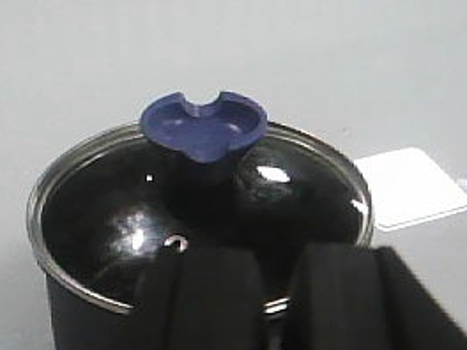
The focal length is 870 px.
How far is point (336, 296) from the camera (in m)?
0.10
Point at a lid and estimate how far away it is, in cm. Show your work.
Pixel: (124, 195)
Endpoints: (31, 201), (370, 205)
Apparent size = √((370 − 31)² + (205 − 201)²) = 339 px
Real size ≈ 17.0 cm
Distance = focal length × real size / apparent size = 870 × 17.0 / 339 = 43.6 cm
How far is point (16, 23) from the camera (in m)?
0.82
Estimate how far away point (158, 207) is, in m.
0.42
